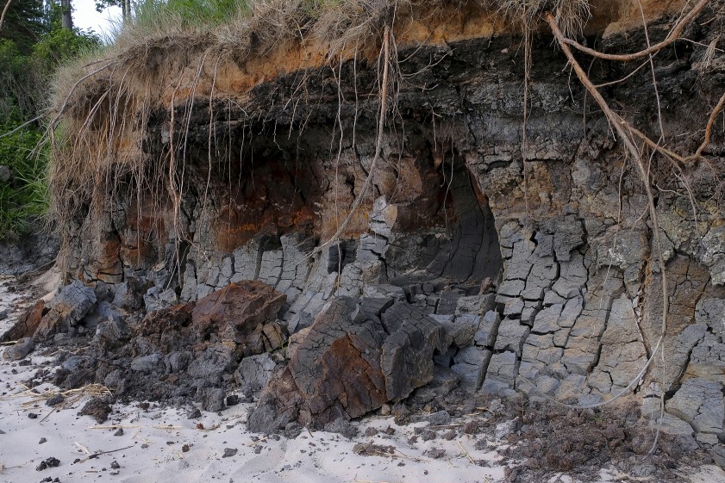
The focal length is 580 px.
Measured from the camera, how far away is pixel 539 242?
10.3 ft

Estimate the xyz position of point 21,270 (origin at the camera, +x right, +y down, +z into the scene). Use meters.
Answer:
(-4.19, 0.36, 7.31)

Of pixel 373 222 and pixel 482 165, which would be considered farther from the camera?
pixel 373 222

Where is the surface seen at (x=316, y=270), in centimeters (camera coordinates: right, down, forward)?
(-32, 21, 414)

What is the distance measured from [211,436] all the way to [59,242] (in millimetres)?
5689

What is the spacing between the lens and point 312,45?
362 centimetres

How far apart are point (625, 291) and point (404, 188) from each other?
1559mm

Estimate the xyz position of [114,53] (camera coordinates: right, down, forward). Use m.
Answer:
(-1.93, -1.46, 4.53)

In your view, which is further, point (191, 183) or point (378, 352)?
point (191, 183)

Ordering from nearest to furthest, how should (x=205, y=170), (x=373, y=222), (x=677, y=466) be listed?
(x=677, y=466) < (x=373, y=222) < (x=205, y=170)

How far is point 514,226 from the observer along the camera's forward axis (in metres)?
3.25

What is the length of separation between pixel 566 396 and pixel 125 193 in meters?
4.19

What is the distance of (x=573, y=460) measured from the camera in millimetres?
2326

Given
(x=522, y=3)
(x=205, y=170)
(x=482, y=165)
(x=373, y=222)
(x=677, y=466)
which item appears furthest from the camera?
(x=205, y=170)

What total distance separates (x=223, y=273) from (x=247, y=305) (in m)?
0.81

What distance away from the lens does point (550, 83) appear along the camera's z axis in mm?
2962

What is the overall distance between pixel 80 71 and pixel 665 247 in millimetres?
4677

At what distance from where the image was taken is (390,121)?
11.7ft

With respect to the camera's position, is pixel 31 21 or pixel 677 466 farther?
pixel 31 21

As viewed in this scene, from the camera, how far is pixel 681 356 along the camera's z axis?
2.58 meters

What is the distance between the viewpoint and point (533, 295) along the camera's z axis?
10.2 feet

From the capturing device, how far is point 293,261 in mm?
4340

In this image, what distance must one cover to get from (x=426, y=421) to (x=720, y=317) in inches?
56.3
